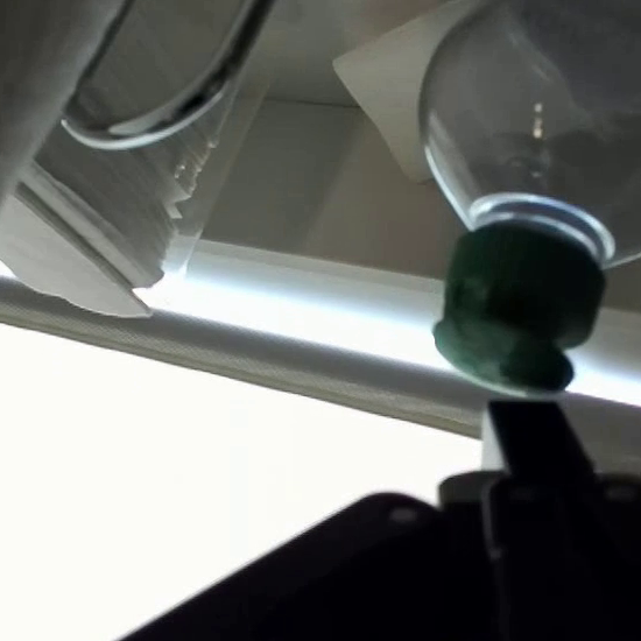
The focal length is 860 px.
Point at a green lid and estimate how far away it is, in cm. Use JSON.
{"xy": [523, 294], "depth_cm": 15.4}
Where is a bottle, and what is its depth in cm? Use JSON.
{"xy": [575, 101], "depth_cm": 16.1}
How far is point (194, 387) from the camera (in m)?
0.60
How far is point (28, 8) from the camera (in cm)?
10.0
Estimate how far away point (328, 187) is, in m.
0.50
